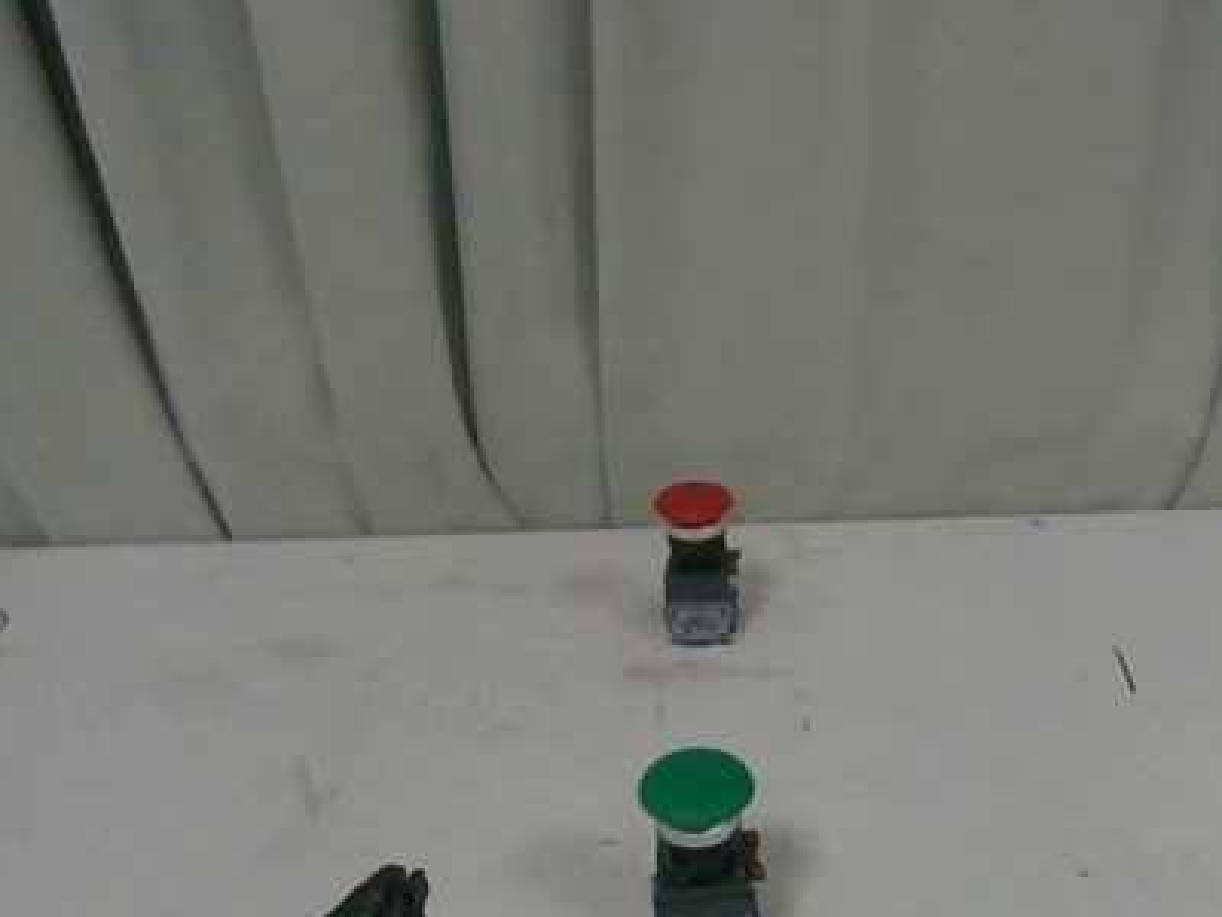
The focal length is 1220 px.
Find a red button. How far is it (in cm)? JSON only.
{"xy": [691, 505], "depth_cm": 57.9}
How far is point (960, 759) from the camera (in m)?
0.53
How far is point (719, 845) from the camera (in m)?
0.41
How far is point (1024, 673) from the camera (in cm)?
58.0
